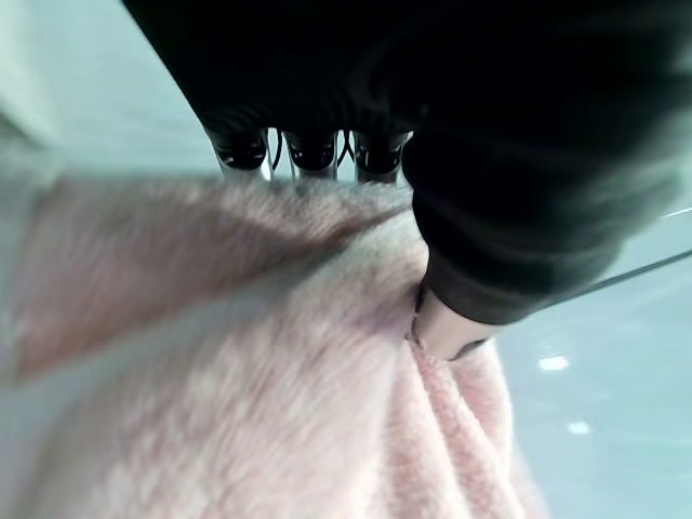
What's the depth of the spot at pixel (583, 282) in this frame? Tell me briefly.
The depth of the spot at pixel (583, 282) is 8.7 centimetres.

So how far away from us is the spot at pixel (200, 456) in this picture? Tell me briefly.
In this image, the depth of the spot at pixel (200, 456) is roughly 11.6 centimetres.

Tell me how far into the scene the spot at pixel (249, 438) sits, measured from the camera. Tell me briefly.
The spot at pixel (249, 438) appears at a camera distance of 11.5 centimetres.

Relative to the camera, is the spot at pixel (355, 127) farther off than the spot at pixel (263, 415)?
No

